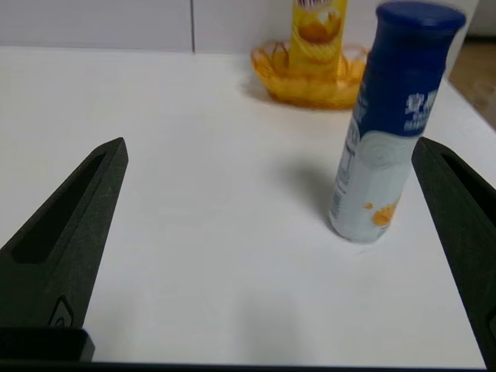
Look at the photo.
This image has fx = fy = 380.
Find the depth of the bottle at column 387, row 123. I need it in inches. Measured from the camera, the bottle at column 387, row 123 is 9.4 in away.
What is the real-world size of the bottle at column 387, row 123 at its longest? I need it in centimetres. In real life, the bottle at column 387, row 123 is about 18.0 cm long.
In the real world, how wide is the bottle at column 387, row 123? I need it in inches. Side to side, the width of the bottle at column 387, row 123 is about 1.8 in.
